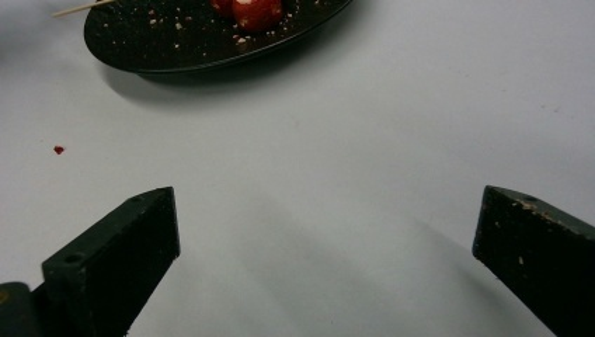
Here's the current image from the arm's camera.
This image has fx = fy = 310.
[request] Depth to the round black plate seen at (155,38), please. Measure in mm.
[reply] 204 millimetres.
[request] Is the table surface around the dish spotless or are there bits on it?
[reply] a few bits on it
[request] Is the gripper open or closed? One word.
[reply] Open
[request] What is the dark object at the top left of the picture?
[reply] It is a black plate with crumbs and some red food on it.
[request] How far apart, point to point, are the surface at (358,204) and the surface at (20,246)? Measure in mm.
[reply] 155 millimetres.
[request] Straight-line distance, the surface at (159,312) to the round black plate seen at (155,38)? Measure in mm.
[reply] 173 millimetres.
